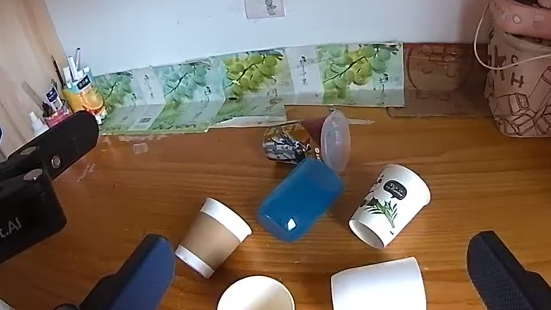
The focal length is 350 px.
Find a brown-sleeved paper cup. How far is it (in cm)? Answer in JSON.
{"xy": [212, 237], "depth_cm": 38.4}
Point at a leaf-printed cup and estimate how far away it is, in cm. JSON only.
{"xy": [389, 206], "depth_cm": 38.5}
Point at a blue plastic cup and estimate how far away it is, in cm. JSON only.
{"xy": [299, 199], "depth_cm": 41.7}
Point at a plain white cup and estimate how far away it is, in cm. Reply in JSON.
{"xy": [378, 290], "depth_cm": 30.9}
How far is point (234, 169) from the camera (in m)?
0.549
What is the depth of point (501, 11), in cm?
44.6
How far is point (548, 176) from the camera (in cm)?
44.2
